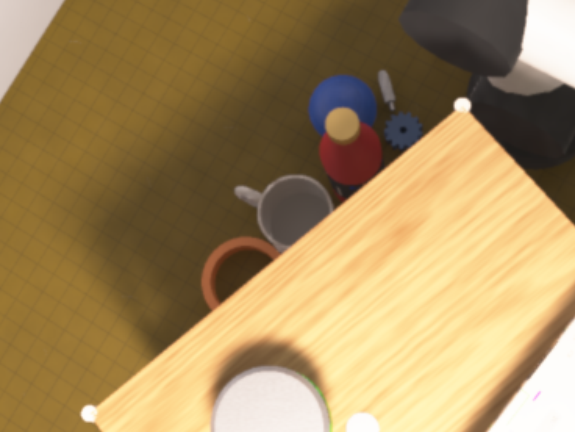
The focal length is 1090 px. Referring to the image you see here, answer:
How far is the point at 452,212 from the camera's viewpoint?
2.671 ft

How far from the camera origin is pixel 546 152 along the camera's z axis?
1.107m

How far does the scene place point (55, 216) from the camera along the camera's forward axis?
4.056 feet

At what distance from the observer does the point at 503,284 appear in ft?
2.622

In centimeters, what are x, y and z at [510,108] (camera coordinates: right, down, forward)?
(21.2, -10.2, 104.4)

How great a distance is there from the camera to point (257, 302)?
820 mm

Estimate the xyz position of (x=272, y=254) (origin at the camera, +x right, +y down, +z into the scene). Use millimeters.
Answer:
(-16, 41, 1170)

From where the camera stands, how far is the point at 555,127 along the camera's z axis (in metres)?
1.048

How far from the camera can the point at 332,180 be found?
1.102 m

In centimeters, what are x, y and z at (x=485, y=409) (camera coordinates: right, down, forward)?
(14.0, 13.7, 78.4)

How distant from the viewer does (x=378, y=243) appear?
0.817 metres

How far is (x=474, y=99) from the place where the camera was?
1.076 m

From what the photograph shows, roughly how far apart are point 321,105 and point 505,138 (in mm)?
194
